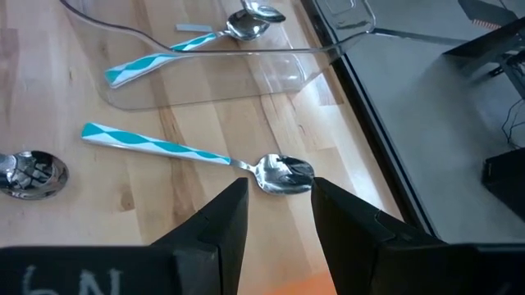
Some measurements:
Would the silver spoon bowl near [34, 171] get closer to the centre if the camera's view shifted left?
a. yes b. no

a.

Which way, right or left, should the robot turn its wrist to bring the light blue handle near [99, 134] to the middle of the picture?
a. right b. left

b.

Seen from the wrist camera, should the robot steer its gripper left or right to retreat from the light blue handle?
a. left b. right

b.

